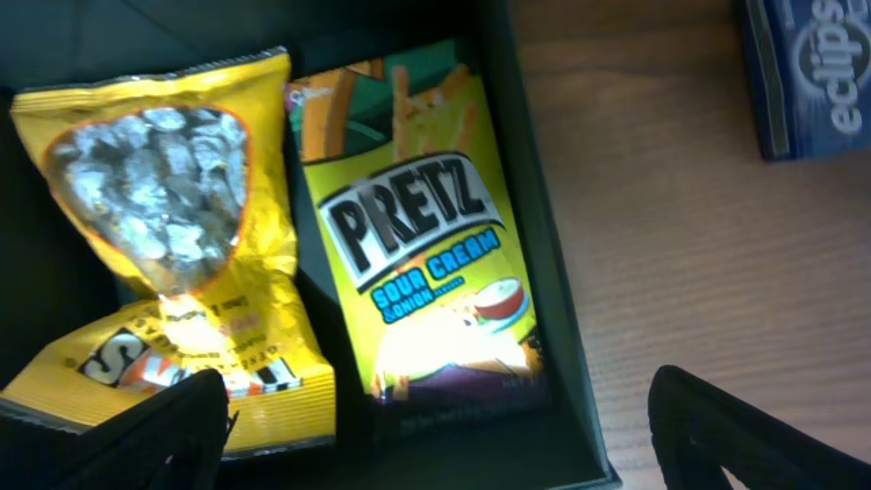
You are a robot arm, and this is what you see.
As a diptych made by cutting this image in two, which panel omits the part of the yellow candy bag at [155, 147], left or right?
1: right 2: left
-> 1
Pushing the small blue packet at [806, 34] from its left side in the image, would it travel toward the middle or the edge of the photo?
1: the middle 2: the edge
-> 2
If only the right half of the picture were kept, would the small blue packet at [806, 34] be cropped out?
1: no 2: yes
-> 1
